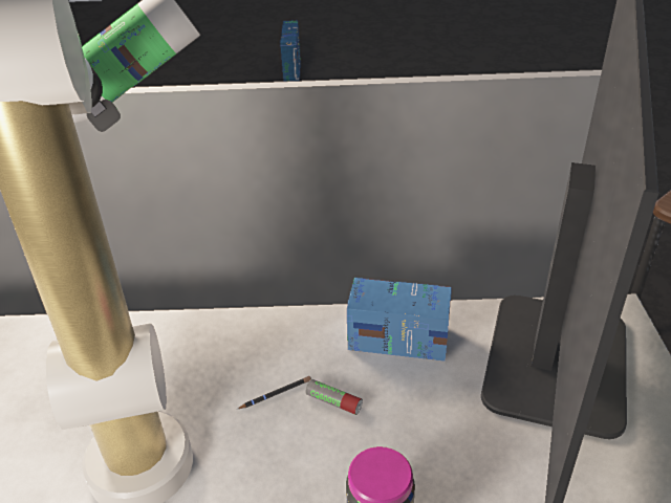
More than 50 inches between the camera and the battery at pixel [333, 396]?
no
Compute the depth of the monitor at pixel [585, 272] in camera coordinates. (in inches)
~25.2 inches
Next, the distance between the pencil at pixel [275, 392] and the monitor at pixel [585, 272]. (in inches)
~16.0 inches
Which of the two, the surface at [137, 433] or the box at pixel [398, 319], is further from the camera?
the box at pixel [398, 319]
The pencil at pixel [275, 392] and the surface at [1, 297]: which one is nearer to the camera?
the pencil at pixel [275, 392]
How far is the surface at [565, 364] away from the box at pixel [398, 319], in inches?
~9.2 inches
